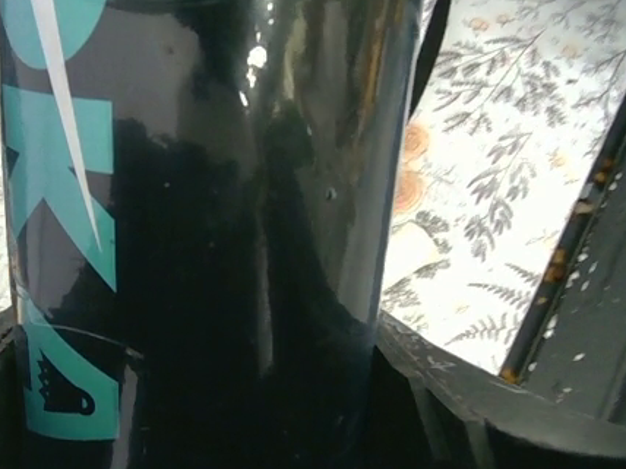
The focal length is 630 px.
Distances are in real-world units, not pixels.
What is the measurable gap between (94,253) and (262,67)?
3.2cm

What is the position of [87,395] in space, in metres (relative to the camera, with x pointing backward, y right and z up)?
(-0.086, -0.032, -0.023)

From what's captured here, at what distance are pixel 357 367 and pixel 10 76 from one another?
2.54 inches

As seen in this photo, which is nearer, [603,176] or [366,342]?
[366,342]

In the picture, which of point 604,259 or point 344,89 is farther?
point 604,259

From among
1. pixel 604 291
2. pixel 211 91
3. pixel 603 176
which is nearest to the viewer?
pixel 211 91

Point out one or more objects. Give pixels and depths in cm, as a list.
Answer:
- tube (201, 162): 7.5 cm

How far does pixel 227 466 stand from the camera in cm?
8.8

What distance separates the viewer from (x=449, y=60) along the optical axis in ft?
1.623

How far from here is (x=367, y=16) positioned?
7.8 centimetres

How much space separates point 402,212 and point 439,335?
87mm

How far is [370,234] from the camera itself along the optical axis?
3.60 inches

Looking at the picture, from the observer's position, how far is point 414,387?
92mm

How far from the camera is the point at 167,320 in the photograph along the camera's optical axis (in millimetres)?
80

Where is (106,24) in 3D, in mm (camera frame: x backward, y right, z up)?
(-69, -24, 24)

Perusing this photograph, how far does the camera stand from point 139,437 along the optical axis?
8.6cm

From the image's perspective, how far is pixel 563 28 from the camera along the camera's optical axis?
0.504 m

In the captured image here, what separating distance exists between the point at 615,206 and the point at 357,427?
0.410 metres
